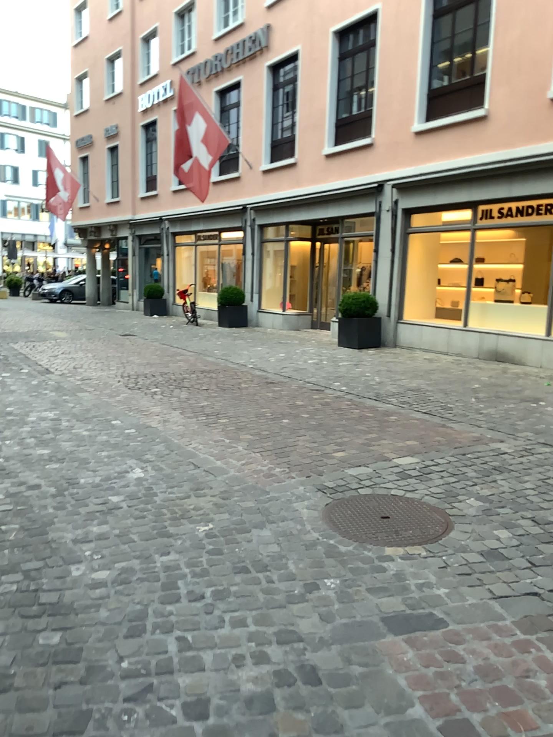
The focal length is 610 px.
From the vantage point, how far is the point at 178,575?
272cm

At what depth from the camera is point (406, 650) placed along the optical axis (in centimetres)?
222

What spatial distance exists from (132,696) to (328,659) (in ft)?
2.24

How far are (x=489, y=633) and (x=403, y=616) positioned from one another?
12.9 inches

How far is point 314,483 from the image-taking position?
4.02 m

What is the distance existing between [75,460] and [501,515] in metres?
2.82

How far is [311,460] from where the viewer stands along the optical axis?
450 centimetres

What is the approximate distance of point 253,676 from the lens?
206cm

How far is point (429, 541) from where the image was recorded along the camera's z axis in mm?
3148

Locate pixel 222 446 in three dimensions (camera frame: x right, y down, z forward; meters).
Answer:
(-0.42, 0.68, 4.82)

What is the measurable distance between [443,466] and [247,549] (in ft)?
6.20

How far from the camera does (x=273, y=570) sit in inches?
111

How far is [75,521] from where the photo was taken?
327 centimetres

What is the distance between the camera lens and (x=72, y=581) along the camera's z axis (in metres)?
2.63

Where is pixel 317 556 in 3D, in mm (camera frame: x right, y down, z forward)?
(203, 957, 2994)

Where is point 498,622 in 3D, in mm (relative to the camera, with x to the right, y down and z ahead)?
(883, 1036, 2420)

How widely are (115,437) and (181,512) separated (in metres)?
1.68
